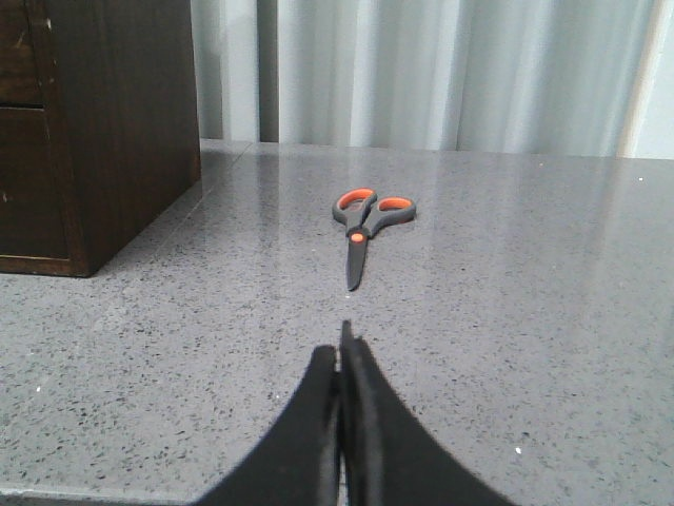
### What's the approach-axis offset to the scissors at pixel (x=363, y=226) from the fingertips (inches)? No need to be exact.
13

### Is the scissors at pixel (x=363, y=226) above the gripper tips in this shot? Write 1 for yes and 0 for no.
1

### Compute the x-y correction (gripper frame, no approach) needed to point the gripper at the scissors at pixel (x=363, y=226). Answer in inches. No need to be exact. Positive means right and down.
1, 3

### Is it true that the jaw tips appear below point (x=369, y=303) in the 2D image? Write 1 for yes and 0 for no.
1

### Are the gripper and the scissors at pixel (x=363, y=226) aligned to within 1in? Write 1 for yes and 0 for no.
0

